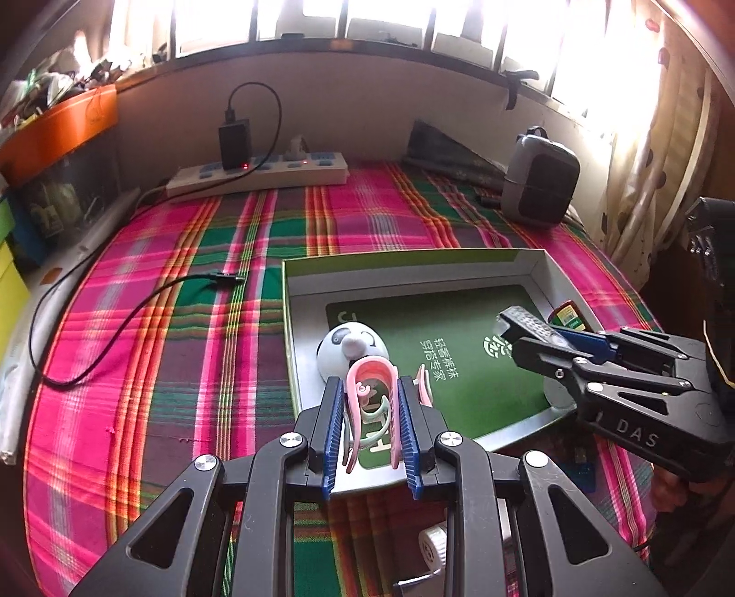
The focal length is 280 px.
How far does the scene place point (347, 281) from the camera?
20.9 centimetres

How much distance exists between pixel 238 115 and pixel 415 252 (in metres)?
0.381

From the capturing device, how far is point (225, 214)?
0.290 meters

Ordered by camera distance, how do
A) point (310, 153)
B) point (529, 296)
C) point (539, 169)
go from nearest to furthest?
point (529, 296), point (539, 169), point (310, 153)

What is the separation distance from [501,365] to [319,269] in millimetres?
149

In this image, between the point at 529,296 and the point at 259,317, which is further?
the point at 529,296

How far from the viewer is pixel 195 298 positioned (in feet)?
0.654

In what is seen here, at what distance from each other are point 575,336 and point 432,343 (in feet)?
0.333

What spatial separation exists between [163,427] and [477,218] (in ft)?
1.314

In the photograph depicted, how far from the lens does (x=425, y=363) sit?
0.603ft

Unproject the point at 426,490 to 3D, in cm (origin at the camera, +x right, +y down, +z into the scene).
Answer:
(1.6, 4.7, 6.4)

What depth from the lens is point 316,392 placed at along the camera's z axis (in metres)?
0.161

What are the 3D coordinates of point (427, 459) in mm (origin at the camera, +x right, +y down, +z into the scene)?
(17, 41, 71)

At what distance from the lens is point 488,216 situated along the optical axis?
356 millimetres

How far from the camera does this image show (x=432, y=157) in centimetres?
43.1

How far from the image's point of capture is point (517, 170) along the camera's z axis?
30.6 centimetres

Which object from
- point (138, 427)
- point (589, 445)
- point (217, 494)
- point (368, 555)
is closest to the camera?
point (217, 494)

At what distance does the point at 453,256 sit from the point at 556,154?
9.98 inches

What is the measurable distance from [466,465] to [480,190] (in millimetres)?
465

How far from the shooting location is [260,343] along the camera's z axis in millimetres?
181

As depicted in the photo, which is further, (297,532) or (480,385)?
(480,385)

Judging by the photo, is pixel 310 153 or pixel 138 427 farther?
pixel 310 153

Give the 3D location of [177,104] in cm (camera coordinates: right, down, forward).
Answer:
(-30.5, -33.5, 28.4)
